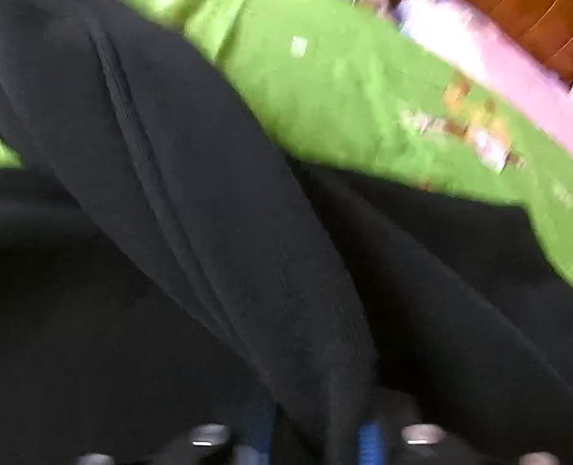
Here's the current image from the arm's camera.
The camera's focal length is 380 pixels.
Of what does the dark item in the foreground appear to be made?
Soft woven or knitted fabric
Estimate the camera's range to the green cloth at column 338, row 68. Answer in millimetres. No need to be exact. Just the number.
268
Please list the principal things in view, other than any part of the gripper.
Black folded garment or cloth, green patterned cloth
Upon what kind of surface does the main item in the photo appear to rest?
It appears to rest on a bright green surface with a multicoloured pattern.
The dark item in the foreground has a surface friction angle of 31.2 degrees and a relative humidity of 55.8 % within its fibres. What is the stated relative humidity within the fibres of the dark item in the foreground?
The stated relative humidity within its fibres is 55.8 %.
